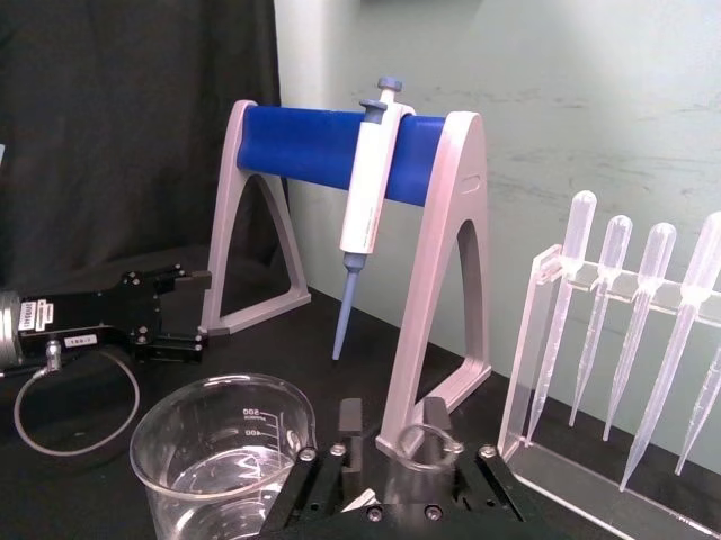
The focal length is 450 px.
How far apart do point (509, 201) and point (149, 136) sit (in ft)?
2.04

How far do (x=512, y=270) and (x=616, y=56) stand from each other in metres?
0.35

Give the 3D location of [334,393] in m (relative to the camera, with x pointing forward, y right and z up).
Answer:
(0.469, -0.027, -0.129)

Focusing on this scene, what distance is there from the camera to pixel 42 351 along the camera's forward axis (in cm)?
33.6

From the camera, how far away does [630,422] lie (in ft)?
2.36

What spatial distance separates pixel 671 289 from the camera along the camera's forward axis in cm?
26.6

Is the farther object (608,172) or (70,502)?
(608,172)

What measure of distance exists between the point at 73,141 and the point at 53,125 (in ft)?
0.11

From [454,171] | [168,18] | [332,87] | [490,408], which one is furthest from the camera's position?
[332,87]

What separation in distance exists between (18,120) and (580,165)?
816 mm

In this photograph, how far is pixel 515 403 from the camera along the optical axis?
13.47 inches

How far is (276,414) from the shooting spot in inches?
11.18

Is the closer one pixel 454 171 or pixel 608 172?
pixel 454 171

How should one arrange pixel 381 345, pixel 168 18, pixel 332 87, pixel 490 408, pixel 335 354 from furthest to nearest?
pixel 332 87, pixel 168 18, pixel 381 345, pixel 490 408, pixel 335 354

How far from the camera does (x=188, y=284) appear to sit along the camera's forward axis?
425 mm

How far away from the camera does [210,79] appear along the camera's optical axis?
800mm

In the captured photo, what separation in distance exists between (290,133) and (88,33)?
0.45 meters

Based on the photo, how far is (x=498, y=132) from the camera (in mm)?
723

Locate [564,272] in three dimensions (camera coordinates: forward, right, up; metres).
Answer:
(0.295, 0.137, -0.001)

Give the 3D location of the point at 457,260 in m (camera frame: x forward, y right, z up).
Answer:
(0.857, 0.190, 0.021)

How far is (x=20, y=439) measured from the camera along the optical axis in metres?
0.39

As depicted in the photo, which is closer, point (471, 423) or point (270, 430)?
point (270, 430)

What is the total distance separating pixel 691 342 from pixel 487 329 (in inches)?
14.74
